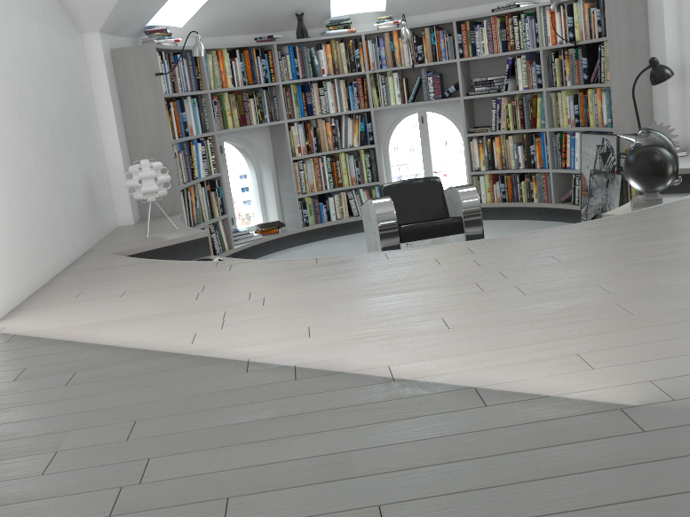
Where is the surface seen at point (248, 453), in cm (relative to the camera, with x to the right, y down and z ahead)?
(-24, 48, 194)

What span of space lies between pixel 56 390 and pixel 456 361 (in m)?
1.29

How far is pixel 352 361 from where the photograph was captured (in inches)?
97.6

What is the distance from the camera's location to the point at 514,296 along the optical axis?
9.62ft

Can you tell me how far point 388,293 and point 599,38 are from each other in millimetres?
4340

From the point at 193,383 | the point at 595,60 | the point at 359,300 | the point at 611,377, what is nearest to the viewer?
the point at 611,377

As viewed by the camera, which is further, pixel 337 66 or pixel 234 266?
pixel 337 66

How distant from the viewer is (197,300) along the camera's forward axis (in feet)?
11.5

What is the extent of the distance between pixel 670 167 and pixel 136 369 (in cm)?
364

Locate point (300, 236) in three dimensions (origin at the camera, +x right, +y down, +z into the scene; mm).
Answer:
(-455, -228, 8062)

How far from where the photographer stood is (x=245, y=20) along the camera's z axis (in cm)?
762

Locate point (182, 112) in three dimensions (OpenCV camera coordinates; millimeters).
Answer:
(-1411, -1273, 6806)

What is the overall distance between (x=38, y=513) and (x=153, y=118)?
484cm

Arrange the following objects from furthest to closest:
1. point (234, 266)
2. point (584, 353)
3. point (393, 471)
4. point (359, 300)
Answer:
point (234, 266) → point (359, 300) → point (584, 353) → point (393, 471)

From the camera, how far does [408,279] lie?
3377 mm

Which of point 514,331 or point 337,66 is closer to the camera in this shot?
point 514,331

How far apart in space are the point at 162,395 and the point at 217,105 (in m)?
5.26

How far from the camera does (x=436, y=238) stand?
6.02 meters

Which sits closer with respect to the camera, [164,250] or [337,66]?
[164,250]

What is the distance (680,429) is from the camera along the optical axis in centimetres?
177

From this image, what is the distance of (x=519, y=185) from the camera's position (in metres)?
7.88

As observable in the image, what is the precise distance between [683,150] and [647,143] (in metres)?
1.23

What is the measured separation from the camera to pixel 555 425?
6.14ft
